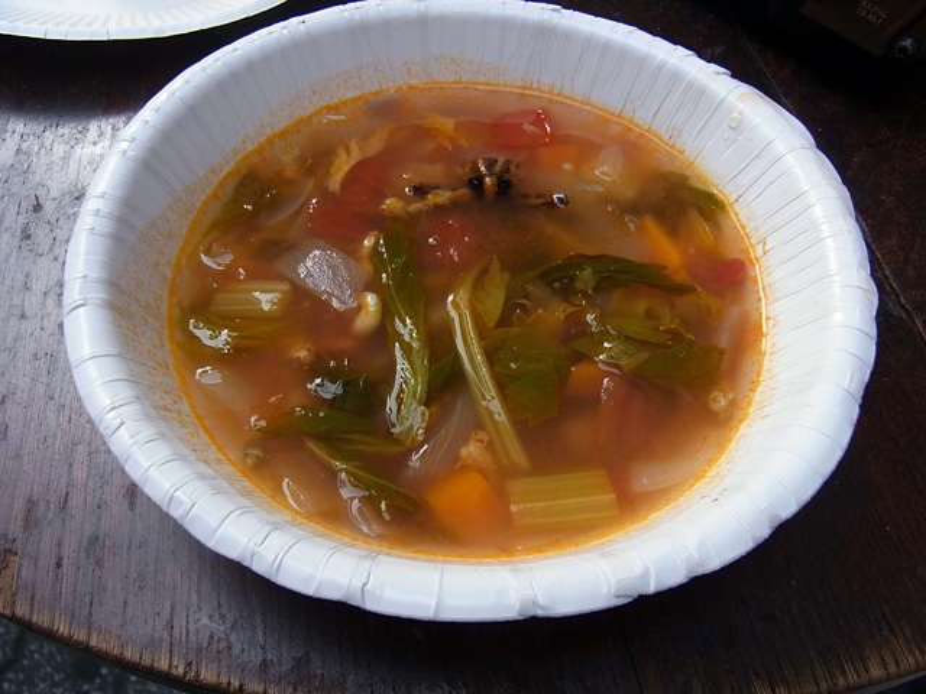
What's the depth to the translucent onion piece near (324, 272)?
225 mm
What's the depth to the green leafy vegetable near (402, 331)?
215 mm
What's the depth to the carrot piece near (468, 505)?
198 mm
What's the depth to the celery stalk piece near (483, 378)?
209 mm
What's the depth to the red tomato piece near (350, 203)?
237 mm
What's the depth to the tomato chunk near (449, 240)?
233 mm
